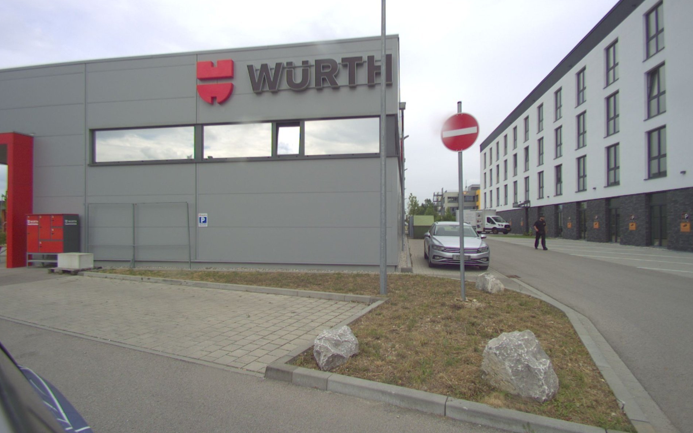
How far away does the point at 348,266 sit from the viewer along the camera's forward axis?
34.8 feet

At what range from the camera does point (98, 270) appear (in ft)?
34.5

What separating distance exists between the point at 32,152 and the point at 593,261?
19.6 metres

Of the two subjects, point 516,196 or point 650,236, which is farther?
point 516,196

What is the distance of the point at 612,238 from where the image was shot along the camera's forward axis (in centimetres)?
2381

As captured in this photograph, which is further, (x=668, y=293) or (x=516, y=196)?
(x=516, y=196)

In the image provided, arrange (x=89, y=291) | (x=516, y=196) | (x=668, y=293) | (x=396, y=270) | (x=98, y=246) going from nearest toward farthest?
(x=668, y=293), (x=89, y=291), (x=396, y=270), (x=98, y=246), (x=516, y=196)

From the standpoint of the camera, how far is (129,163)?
11.8m

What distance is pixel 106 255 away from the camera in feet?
38.6

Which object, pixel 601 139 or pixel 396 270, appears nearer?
pixel 396 270

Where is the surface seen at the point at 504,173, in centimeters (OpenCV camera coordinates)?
(2081, -549, 4837)

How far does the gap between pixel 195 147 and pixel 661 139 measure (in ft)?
73.8

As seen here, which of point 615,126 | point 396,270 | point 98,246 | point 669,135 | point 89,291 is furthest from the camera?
point 615,126

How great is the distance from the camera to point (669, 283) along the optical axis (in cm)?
841

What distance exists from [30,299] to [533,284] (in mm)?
10541

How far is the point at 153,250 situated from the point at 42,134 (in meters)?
5.66

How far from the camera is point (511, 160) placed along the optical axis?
4488 cm

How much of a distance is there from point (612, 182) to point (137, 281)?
89.3 ft

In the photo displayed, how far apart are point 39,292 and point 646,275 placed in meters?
14.4

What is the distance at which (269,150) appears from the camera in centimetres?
1110

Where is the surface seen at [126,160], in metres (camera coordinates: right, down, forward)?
(-7.21, -1.79, 11.83)

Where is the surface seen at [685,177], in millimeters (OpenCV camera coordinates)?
(15829, -1758, 17216)

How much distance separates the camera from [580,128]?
28068 millimetres
